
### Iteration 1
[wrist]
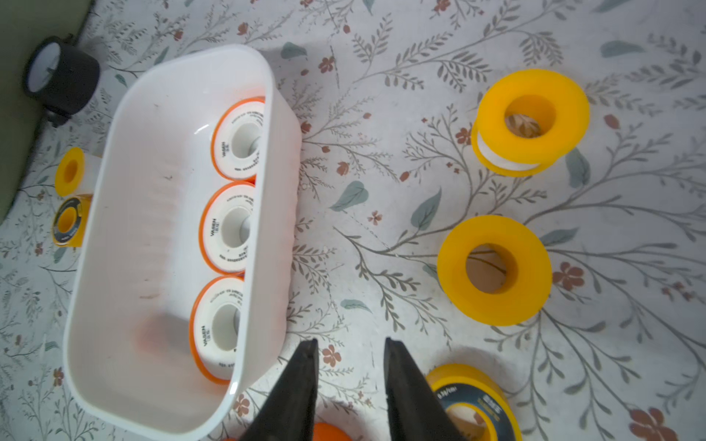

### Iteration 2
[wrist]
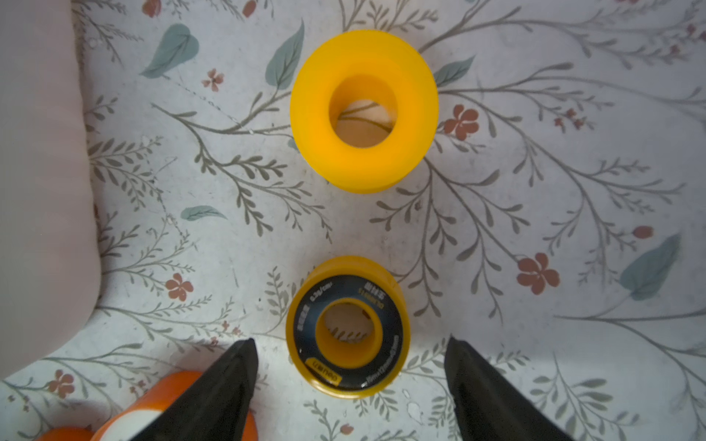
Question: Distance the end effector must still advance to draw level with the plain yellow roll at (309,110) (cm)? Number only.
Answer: 4.2

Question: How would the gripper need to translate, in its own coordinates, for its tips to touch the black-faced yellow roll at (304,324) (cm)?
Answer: 2.0 to the left / 0.1 up / 1.3 forward

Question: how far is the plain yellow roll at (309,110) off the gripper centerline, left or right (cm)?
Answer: 1.7 to the left

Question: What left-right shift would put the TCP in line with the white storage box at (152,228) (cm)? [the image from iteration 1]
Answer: 18.7 to the left

